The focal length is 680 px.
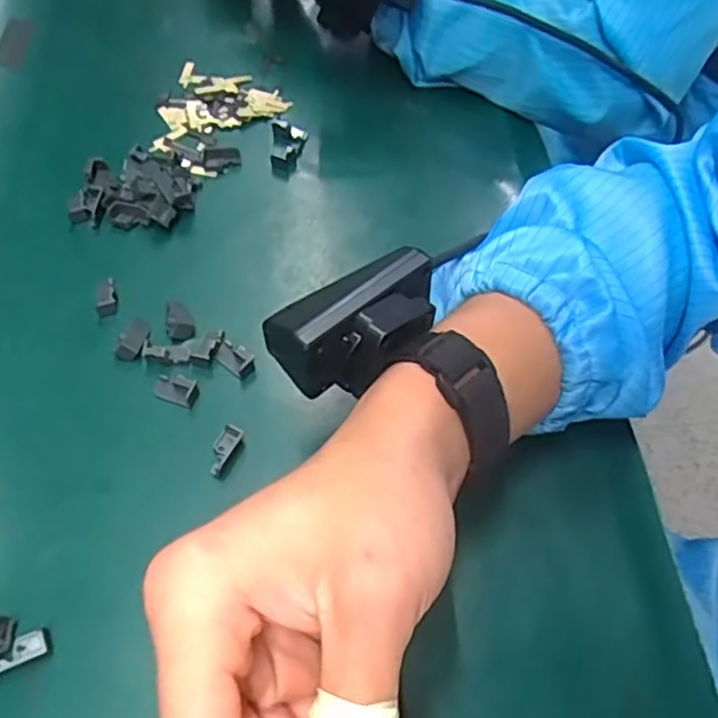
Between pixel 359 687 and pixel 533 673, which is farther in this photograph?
pixel 533 673

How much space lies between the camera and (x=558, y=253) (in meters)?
0.27

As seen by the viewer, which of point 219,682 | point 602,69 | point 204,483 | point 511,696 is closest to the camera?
point 219,682

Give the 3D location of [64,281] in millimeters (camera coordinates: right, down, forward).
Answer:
(-157, -41, 362)

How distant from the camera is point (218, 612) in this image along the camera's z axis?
173 mm

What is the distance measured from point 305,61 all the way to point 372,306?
0.28 meters

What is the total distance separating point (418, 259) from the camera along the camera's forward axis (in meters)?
0.28

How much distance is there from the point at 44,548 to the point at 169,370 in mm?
95

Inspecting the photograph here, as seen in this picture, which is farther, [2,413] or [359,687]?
[2,413]

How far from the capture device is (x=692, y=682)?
26.3 centimetres

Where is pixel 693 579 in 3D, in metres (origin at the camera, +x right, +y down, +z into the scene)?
(0.221, 0.146, 0.450)

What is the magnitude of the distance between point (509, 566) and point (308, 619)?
0.12 m

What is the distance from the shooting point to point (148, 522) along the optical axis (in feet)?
0.97

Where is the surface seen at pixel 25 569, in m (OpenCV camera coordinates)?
(-0.138, 0.087, 0.282)

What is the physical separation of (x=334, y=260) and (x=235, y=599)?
0.23 m

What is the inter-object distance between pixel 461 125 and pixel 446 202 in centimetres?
6.6

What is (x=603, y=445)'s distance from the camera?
12.40 inches

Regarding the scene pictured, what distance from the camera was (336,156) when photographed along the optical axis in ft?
1.37

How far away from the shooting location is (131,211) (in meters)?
0.38

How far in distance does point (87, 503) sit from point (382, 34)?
0.33 meters

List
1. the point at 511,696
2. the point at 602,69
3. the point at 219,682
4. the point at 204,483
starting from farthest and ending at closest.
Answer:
the point at 602,69, the point at 204,483, the point at 511,696, the point at 219,682

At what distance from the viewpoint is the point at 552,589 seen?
0.915 feet

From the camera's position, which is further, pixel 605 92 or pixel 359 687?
pixel 605 92
